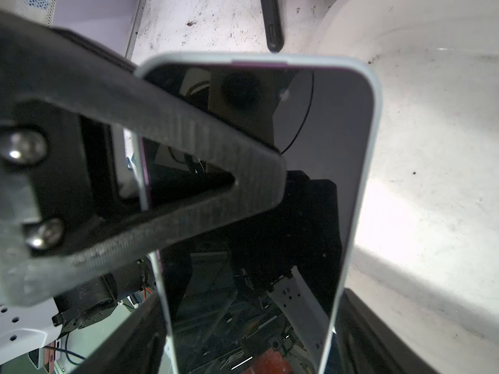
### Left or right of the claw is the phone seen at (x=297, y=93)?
right

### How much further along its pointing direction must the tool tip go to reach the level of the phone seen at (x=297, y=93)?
0.006 m

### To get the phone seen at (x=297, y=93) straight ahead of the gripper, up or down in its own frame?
up

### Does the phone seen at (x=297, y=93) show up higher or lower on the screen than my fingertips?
higher

